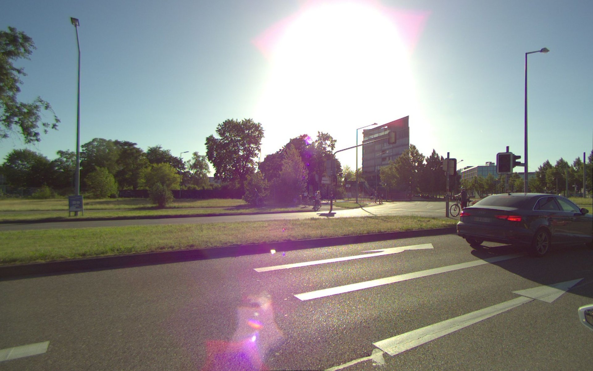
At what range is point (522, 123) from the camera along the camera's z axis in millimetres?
18587

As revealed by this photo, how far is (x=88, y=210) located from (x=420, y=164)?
237ft

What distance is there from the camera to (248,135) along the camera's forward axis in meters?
73.8

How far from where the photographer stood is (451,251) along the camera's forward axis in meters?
7.13

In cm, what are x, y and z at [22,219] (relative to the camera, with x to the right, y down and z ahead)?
(-1418, 157, 1560)

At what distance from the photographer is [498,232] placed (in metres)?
6.47

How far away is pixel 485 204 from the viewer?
6927mm

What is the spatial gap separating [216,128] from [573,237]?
75.2m

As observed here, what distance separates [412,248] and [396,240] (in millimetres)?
1024

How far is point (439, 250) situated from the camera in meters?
7.21

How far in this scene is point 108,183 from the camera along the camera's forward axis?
172ft

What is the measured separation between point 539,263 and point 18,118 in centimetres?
2435

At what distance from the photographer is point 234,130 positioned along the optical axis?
73.9 metres

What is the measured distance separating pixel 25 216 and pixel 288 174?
24678mm

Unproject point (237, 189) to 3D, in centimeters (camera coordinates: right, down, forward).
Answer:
(-1465, 42, 7203)

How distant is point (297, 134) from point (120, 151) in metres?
44.5

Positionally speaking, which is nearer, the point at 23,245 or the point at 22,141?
the point at 23,245

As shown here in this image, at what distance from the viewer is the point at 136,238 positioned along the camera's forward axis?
23.2 ft

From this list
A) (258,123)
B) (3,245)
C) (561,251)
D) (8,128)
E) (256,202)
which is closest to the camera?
(3,245)

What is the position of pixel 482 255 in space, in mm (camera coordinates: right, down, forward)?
(4012, 1431, 6651)

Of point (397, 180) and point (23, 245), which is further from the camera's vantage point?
point (397, 180)

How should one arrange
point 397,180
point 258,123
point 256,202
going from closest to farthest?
point 256,202
point 397,180
point 258,123
